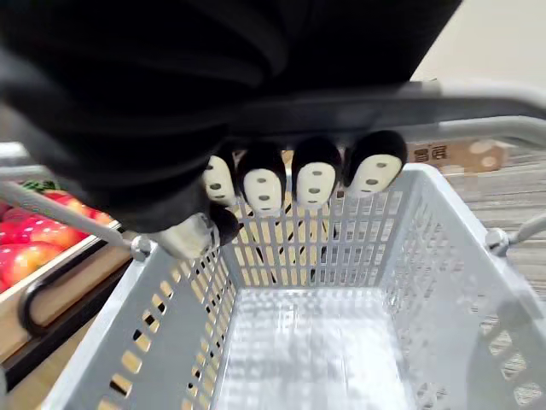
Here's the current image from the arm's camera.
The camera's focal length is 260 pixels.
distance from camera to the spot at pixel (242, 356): 12 inches
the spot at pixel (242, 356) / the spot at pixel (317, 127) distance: 12 inches
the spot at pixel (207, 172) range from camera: 3 inches
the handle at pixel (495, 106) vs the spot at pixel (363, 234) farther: the spot at pixel (363, 234)
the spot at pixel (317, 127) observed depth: 3 inches
